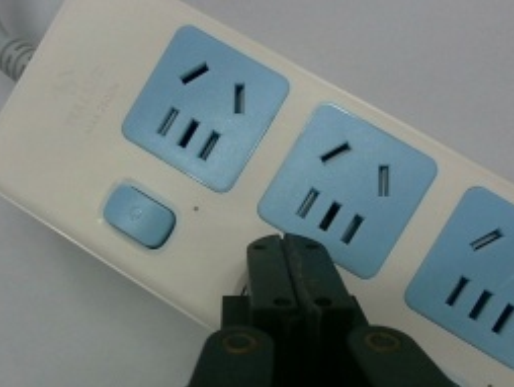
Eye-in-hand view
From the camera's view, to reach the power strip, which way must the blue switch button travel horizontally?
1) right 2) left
2
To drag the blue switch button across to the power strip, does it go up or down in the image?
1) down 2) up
2
